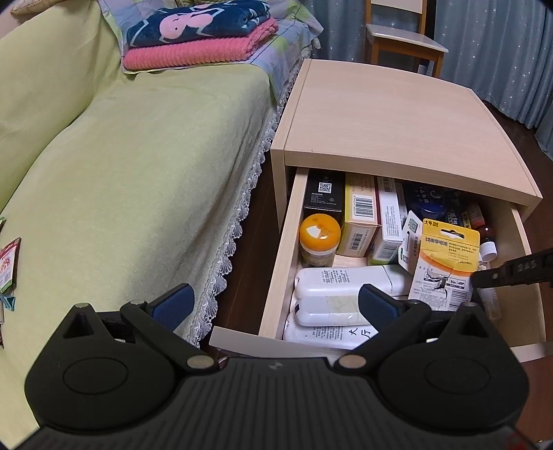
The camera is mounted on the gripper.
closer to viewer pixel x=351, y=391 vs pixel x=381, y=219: Pixel x=351, y=391.
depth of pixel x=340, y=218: 29 centimetres.
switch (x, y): No switch in this image.
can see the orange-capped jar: Yes.
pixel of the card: x=448, y=256
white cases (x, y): x=346, y=291
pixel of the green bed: x=138, y=156
